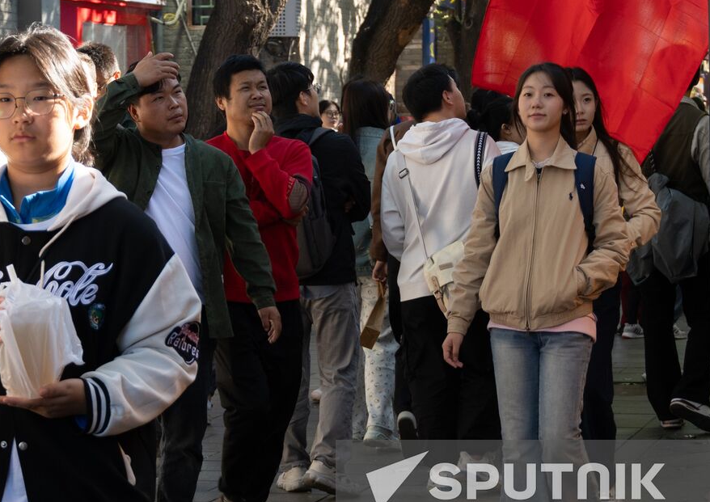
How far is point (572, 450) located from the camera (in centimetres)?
568

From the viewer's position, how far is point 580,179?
572 centimetres

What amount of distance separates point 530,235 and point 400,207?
152 cm

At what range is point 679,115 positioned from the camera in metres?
8.79

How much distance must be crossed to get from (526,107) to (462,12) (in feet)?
70.2

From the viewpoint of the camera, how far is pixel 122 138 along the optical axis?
19.4ft

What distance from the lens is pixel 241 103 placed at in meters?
6.59

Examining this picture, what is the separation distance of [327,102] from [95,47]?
22.1 ft

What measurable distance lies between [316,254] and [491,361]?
1.13 m

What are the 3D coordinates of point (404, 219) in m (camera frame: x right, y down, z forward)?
(0.23, -0.15, 7.16)

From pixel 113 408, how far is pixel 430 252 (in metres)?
4.10

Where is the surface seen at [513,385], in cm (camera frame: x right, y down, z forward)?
(59, 50, 574)

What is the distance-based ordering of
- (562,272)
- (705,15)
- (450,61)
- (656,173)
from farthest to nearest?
(450,61) → (656,173) → (705,15) → (562,272)

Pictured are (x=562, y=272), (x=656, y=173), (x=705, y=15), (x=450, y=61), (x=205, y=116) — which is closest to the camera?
(x=562, y=272)

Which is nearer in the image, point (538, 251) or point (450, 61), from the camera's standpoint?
point (538, 251)

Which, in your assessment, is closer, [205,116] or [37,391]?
[37,391]

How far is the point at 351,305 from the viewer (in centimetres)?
764

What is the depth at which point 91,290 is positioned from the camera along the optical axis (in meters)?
3.06

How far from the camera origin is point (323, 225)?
7.36m

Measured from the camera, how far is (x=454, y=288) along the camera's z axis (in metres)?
5.98

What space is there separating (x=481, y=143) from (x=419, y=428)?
1326mm

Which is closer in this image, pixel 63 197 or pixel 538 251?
pixel 63 197

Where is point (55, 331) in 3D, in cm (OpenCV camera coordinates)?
(-57, 15, 288)
